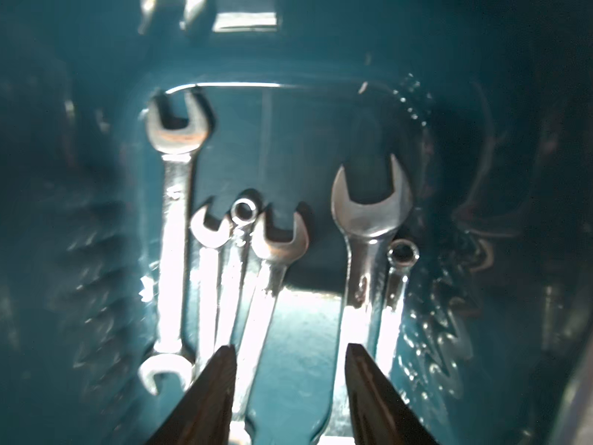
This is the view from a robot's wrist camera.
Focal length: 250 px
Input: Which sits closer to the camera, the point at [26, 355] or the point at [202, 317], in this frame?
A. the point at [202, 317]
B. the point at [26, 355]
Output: B.
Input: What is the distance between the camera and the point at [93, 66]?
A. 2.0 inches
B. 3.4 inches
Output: B.
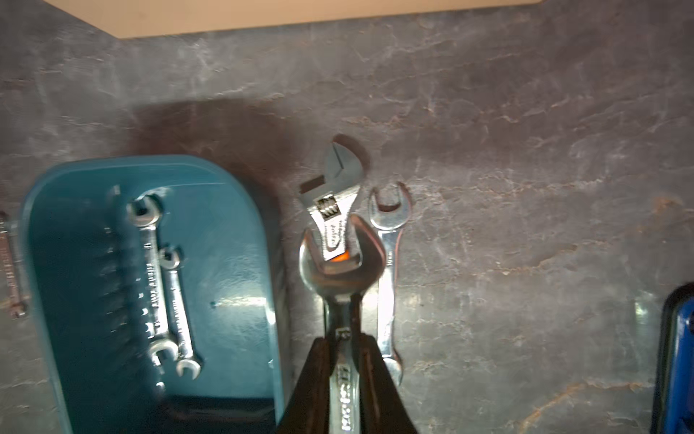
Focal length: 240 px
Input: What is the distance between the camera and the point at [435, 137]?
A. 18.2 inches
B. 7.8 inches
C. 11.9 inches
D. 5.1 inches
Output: B.
